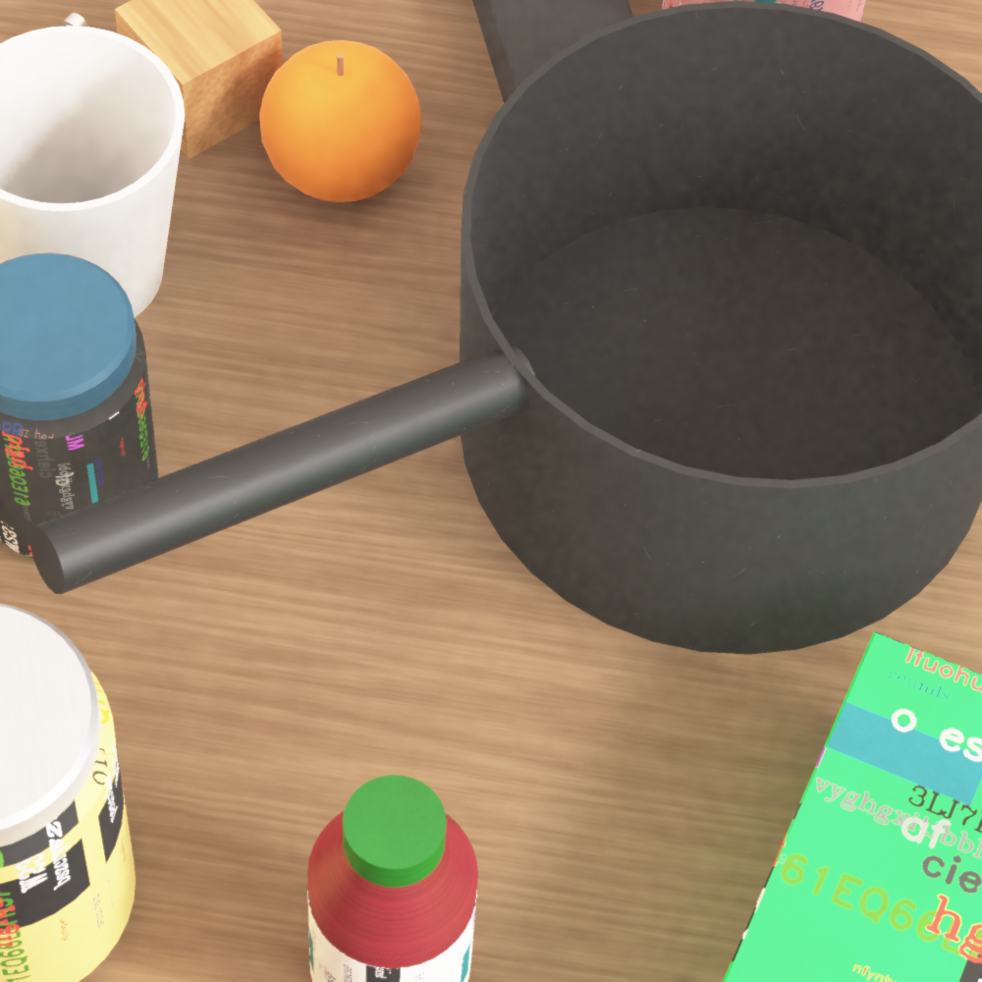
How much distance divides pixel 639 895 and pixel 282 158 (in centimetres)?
30.8

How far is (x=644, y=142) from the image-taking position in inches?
42.40

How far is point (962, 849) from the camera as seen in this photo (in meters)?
0.91

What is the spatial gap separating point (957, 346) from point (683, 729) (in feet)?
0.63

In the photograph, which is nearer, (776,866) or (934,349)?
(776,866)

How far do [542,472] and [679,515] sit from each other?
5.4 cm

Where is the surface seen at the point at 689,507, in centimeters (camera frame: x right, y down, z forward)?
(6.4, 0.5, 93.9)

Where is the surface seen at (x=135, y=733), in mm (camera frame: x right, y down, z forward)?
(-121, 82, 995)

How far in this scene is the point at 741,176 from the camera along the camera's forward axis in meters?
1.10

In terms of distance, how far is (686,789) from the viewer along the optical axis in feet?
3.26

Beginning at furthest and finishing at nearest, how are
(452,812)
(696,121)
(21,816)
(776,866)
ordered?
(696,121) > (452,812) > (776,866) > (21,816)

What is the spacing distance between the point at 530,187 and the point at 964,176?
15.4cm

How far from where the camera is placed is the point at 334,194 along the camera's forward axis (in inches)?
42.98

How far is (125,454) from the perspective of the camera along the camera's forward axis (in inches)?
38.73

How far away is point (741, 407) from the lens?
1.07 meters

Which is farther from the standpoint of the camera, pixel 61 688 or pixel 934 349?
pixel 934 349

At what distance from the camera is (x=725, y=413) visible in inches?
42.05

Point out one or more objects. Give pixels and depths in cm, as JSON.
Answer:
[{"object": "jar", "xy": [68, 393], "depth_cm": 94.1}, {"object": "pot", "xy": [690, 323], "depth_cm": 108.8}]
